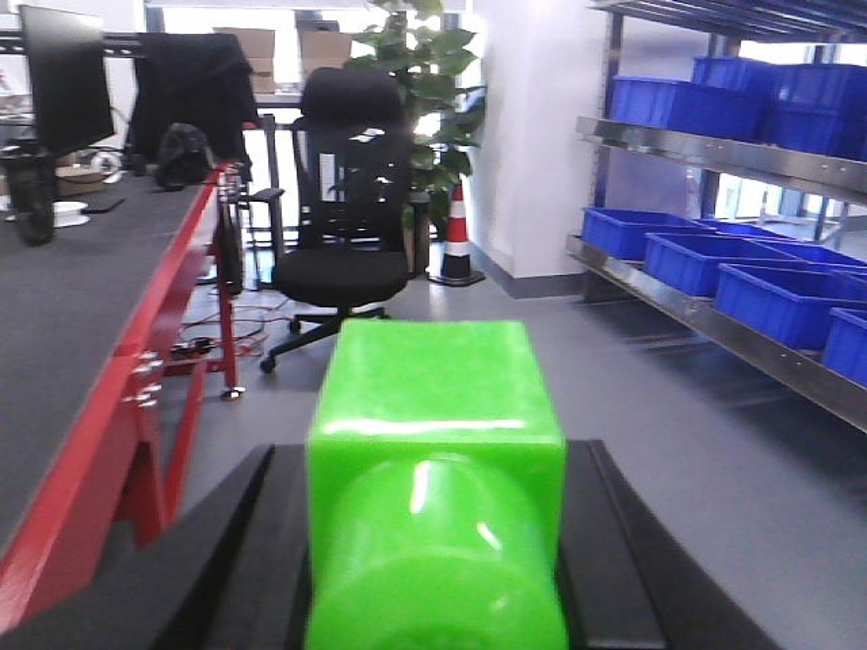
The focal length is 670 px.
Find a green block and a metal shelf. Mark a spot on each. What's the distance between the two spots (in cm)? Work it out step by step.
Green block: pixel (438, 500), depth ≈ 8.1 cm
Metal shelf: pixel (706, 149), depth ≈ 209.0 cm
Gap in the image plane ≈ 101.1 cm
Depth gap = 209.0 - 8.1 = 200.9 cm
Distance = sqrt(gap in the image plane^2 + depth gap^2) = sqrt(101.1^2 + 200.9^2) = 224.9 cm
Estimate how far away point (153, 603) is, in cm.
7.2
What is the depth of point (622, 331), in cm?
275.4
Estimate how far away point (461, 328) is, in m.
0.112
